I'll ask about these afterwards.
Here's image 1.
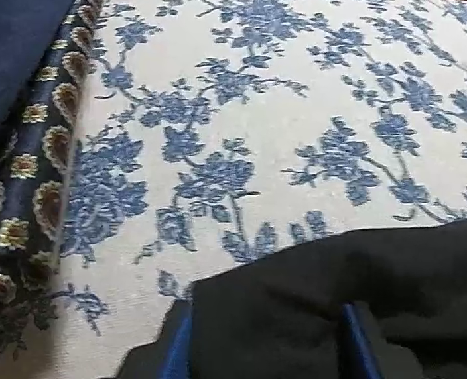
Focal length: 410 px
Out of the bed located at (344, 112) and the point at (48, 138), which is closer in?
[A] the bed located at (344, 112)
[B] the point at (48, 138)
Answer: B
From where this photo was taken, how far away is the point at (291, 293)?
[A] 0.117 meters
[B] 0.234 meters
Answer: A
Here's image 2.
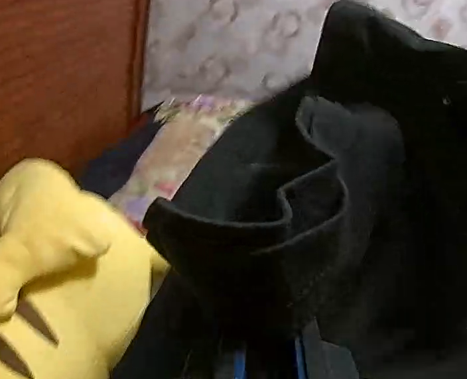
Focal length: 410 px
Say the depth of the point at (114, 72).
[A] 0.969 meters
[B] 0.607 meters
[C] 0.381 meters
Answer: A
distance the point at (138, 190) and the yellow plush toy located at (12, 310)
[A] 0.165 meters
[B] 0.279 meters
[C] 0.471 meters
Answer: C
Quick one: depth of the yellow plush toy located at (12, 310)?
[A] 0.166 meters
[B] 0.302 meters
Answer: B
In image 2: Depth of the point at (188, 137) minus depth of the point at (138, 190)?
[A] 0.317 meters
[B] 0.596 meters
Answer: A
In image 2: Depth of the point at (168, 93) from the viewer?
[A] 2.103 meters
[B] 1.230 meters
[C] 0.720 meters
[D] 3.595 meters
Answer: A
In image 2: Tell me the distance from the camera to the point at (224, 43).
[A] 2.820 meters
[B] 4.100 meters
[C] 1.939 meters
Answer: C
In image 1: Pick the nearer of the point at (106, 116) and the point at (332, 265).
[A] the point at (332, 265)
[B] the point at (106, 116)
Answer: A
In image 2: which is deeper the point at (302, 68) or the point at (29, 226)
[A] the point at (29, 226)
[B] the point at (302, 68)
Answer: B
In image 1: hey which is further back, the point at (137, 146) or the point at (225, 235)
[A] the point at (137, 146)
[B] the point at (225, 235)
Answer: A
